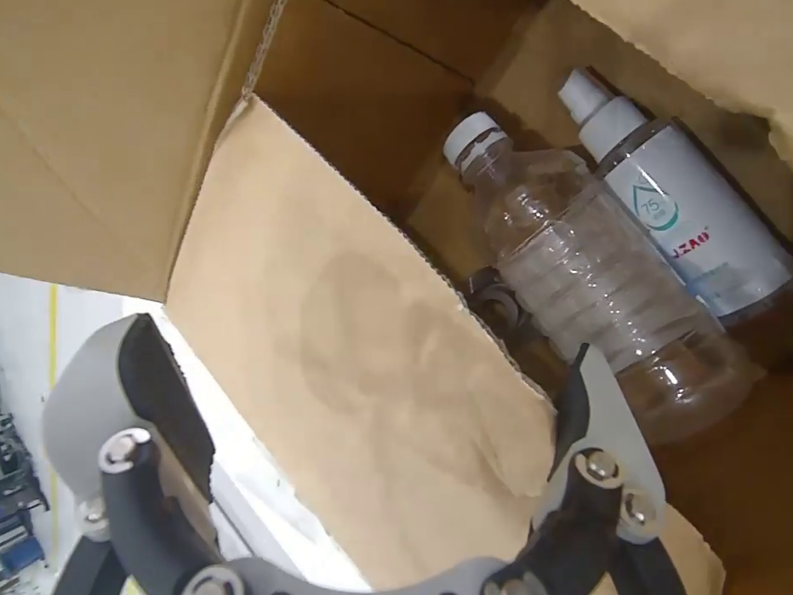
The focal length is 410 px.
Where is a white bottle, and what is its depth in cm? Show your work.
Location: (715, 243)
Edge pixels: (569, 76), (770, 305)
Size in pixels = sqrt((770 - 569)^2 + (305 - 76)^2) = 305 px
Physical size: about 14.0 cm
Depth = focal length * physical size / size in pixels = 410 * 14.0 / 305 = 18.8 cm
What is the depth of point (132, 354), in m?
0.096
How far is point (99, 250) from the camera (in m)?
0.176
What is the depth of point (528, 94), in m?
0.220
